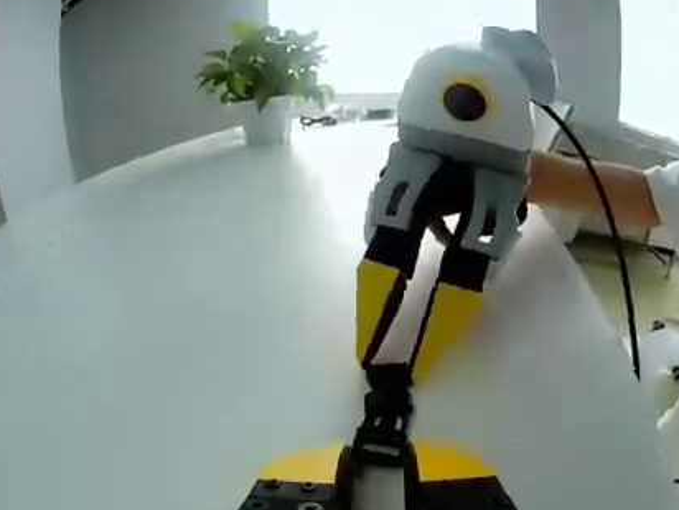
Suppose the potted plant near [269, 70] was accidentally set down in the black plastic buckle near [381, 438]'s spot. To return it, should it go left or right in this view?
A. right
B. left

B

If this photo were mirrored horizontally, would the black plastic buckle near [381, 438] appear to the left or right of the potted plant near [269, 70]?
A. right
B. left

B

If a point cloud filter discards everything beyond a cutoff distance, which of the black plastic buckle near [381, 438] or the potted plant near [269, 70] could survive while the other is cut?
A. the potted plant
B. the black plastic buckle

B

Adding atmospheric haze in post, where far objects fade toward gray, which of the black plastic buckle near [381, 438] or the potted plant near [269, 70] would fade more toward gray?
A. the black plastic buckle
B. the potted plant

B

